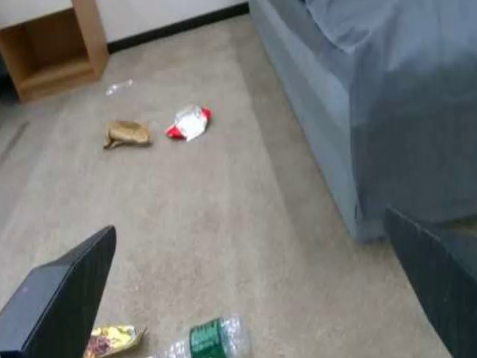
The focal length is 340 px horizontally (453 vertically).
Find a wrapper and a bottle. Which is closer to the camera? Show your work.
Wrapper: pixel (107, 343), depth: about 62.8 cm
Bottle: pixel (199, 349), depth: about 52.6 cm
Compare the depths: 52.6 < 62.8
Closer: bottle
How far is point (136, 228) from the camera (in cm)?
85.4
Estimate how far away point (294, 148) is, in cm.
94.5
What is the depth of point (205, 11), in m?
1.872
